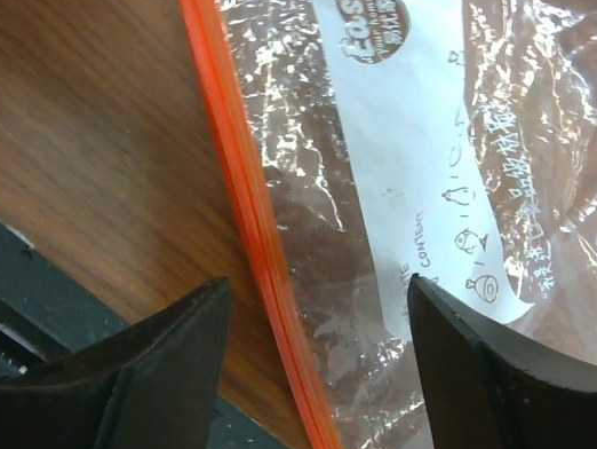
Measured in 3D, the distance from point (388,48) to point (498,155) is 5.7 centimetres.
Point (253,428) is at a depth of 18.8 centimetres.
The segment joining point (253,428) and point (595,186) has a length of 17.4 centimetres.
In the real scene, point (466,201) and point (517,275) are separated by 3.9 centimetres, point to point.
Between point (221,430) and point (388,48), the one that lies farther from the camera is point (221,430).
